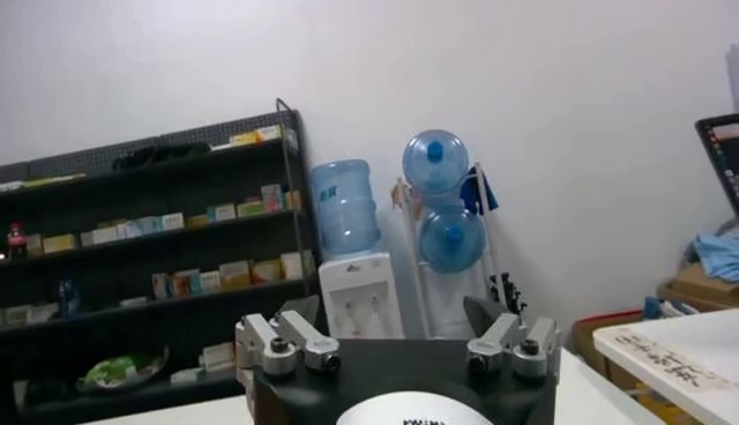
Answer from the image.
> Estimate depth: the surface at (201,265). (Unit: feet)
6.5 ft
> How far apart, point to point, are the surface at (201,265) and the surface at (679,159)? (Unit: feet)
8.2 ft
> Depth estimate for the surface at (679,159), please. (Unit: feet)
6.2 ft
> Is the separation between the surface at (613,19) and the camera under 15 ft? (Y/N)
Y
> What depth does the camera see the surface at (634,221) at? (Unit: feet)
6.2 ft
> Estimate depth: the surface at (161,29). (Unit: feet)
6.7 ft
